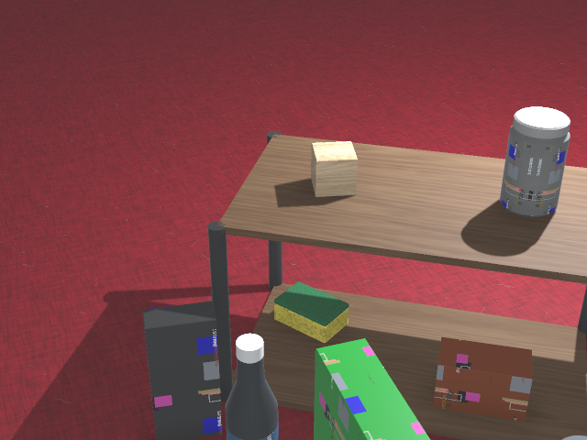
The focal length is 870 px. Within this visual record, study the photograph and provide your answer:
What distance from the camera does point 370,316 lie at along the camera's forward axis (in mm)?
1336

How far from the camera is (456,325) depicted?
131.8 cm

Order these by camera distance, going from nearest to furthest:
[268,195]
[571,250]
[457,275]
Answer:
[571,250] < [268,195] < [457,275]

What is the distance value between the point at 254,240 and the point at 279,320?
253 mm

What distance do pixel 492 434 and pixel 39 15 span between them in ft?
6.674

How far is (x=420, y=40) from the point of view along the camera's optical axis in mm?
2425

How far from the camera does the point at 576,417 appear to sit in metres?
1.153

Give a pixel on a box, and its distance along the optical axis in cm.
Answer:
[183,370], 106.5 cm

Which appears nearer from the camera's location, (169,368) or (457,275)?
(169,368)

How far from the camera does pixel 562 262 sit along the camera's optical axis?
3.244 ft

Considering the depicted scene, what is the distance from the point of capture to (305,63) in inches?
89.66

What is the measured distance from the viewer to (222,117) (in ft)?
6.519

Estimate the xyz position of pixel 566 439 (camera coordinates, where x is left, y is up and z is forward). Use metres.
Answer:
(-0.309, -0.249, 0.993)

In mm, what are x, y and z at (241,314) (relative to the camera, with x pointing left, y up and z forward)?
(81, -148, 1355)

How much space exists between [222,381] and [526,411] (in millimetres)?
407

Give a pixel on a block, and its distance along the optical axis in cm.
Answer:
[334,169], 109.6 cm

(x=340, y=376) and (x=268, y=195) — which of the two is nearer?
(x=340, y=376)

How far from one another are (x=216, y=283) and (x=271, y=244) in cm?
28.7

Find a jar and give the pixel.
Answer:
(535, 161)

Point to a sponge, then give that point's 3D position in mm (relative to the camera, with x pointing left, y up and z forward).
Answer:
(311, 312), at (-26, -136, 1283)

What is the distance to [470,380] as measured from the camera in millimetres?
1130
